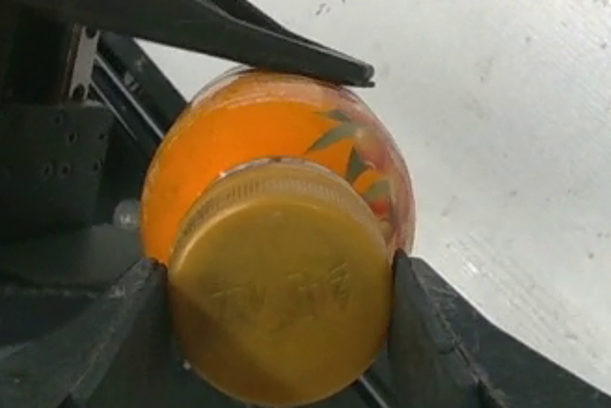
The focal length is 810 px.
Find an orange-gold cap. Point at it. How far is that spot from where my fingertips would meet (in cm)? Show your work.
Where the fingertips would meet: pixel (275, 264), depth ~ 14.9 cm
Orange-gold cap: pixel (278, 269), depth ~ 13.1 cm
Forward = object depth - fingertip depth = 13.1 - 14.9 = -1.8 cm
Right of the fingertips ~ 0.1 cm
Down from the fingertips ~ -0.1 cm
Total distance = sqrt(forward**2 + right**2 + down**2) = sqrt((-1.8)**2 + 0.1**2 + (-0.1)**2) = 1.8 cm
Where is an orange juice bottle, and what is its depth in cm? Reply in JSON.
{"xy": [278, 185], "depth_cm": 13.4}
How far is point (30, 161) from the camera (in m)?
0.22
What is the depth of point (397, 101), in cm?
47.4
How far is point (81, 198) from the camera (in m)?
0.24
